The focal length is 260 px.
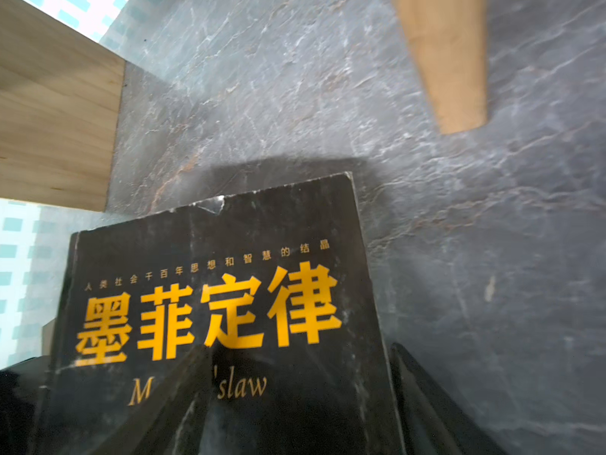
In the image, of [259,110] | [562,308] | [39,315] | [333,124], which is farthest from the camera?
[39,315]

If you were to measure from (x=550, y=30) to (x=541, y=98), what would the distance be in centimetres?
2.1

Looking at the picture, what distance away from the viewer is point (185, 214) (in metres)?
0.122

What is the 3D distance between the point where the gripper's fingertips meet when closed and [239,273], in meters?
0.040

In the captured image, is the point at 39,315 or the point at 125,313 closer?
the point at 125,313

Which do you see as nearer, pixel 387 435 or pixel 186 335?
pixel 387 435

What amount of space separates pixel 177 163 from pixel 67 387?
0.160 meters

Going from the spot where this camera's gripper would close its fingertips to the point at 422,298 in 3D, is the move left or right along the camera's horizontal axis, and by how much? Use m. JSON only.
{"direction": "right", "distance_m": 0.047}

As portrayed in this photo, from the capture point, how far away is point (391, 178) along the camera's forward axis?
0.108 meters

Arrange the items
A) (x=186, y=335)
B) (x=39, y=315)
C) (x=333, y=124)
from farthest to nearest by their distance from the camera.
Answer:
(x=39, y=315), (x=333, y=124), (x=186, y=335)

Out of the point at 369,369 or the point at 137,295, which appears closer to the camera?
the point at 369,369

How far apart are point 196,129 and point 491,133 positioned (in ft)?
0.652

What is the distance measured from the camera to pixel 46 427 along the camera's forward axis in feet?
0.359

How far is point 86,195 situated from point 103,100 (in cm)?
11.7

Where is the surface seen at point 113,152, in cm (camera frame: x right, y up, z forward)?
(-24.5, 9.0, 32.0)

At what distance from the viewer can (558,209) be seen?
0.077 meters

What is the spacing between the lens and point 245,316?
0.334 ft

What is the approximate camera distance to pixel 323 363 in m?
0.092

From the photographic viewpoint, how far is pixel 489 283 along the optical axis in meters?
0.085

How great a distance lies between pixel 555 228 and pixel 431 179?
0.038 meters

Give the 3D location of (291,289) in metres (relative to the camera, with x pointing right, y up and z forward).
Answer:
(-0.005, -0.023, 0.101)

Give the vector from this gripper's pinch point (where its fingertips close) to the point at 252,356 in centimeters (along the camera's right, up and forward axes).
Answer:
(-1.7, 0.2, 0.2)

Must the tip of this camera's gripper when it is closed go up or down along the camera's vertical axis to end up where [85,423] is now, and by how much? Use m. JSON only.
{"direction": "down", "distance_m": 0.028}

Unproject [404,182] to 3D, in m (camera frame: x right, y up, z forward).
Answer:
(0.042, 0.018, 0.105)

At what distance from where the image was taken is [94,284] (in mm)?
122

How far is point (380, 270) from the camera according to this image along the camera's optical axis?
0.107 metres

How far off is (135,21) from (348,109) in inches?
15.36
